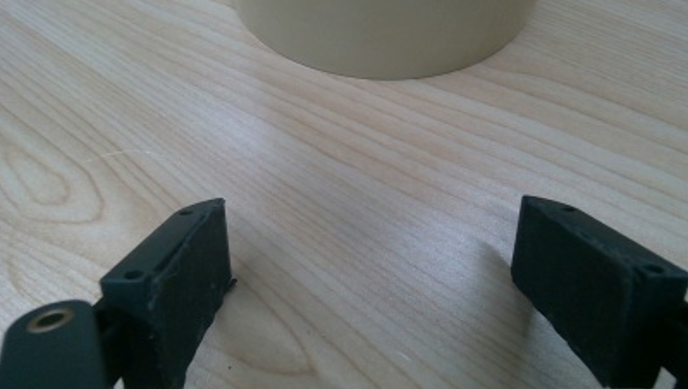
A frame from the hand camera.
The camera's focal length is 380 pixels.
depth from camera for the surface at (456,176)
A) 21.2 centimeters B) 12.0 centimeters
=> B
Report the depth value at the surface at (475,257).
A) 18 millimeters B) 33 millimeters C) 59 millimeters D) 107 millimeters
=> D
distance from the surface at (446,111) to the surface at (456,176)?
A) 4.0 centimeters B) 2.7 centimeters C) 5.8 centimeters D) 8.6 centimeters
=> B
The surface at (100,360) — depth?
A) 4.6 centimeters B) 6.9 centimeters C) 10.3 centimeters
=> A
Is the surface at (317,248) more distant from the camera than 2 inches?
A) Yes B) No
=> A
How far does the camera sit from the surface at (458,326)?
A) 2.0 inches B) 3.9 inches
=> B
